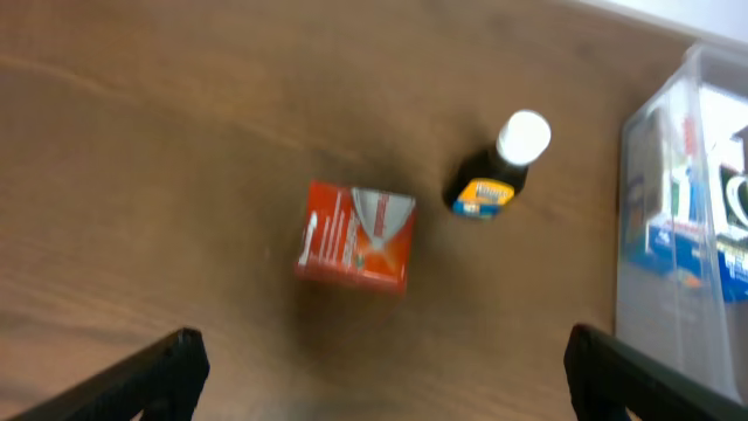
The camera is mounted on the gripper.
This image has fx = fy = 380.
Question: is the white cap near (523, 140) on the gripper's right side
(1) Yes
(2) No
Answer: (1)

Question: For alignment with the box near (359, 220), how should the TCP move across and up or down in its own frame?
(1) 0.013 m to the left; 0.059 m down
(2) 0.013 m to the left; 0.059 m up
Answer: (1)

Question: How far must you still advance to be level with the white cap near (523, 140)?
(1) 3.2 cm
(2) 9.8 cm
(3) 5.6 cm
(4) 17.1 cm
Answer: (4)

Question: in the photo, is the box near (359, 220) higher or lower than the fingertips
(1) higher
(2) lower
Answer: (1)

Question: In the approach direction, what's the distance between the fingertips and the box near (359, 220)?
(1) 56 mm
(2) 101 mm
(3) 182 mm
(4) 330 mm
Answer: (3)

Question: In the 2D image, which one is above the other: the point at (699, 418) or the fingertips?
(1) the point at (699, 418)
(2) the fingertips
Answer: (2)

